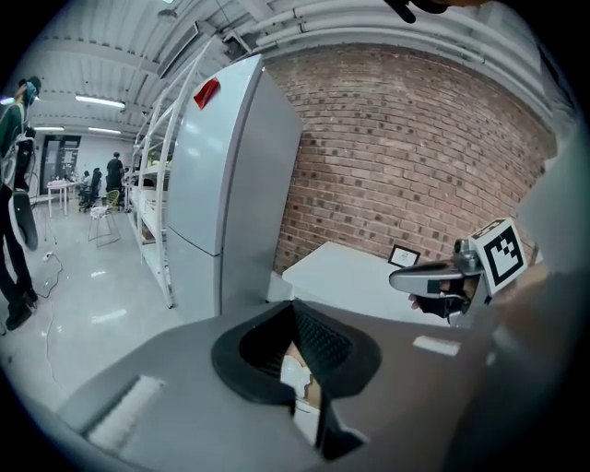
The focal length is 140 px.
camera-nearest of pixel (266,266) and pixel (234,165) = pixel (234,165)
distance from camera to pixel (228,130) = 38.7 cm
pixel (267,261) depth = 96.0 cm
